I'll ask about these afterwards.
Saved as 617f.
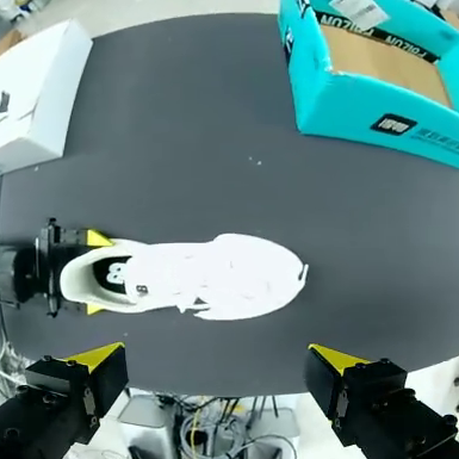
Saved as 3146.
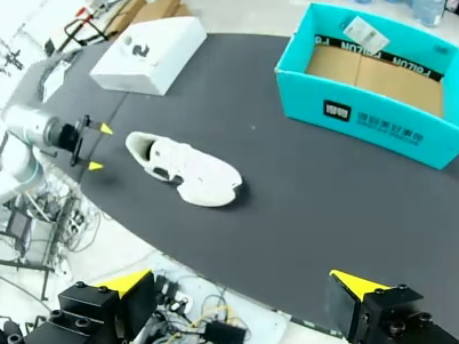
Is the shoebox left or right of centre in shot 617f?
right

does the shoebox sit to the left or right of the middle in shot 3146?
left

